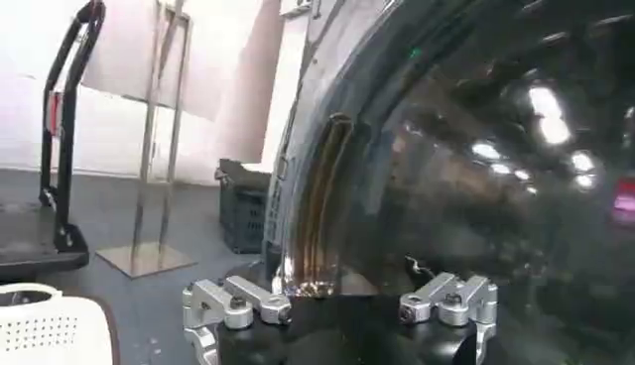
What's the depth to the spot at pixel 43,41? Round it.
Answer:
around 2.3 m
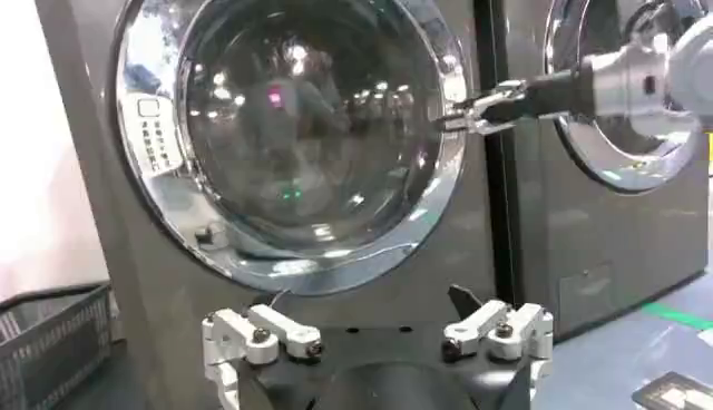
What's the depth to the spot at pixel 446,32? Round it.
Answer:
around 0.6 m
